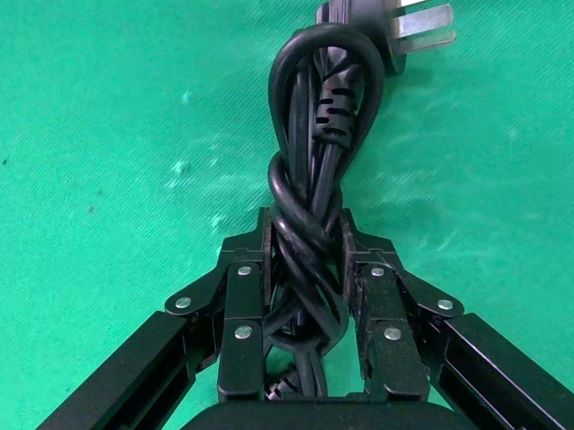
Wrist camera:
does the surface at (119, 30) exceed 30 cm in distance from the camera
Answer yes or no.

No

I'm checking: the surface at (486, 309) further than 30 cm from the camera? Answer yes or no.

No

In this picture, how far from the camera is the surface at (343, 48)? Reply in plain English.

The surface at (343, 48) lies at roughly 13.1 cm from the camera.

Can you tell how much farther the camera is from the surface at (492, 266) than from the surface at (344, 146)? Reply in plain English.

The depth of the surface at (492, 266) minus the depth of the surface at (344, 146) comes out to 3.4 cm.

